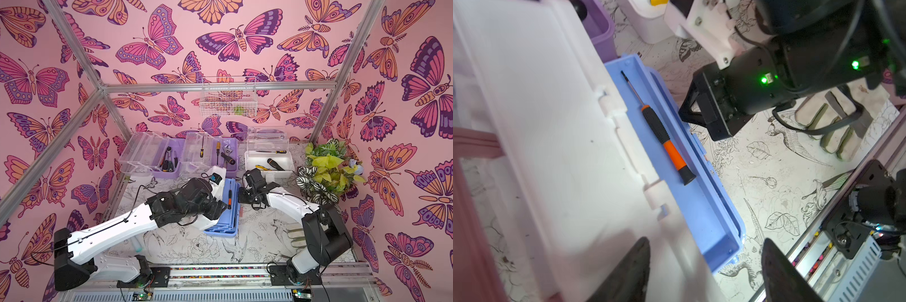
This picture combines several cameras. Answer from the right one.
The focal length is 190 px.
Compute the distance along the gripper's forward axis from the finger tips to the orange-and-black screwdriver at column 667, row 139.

161 mm

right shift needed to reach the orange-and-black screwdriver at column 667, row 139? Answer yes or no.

No

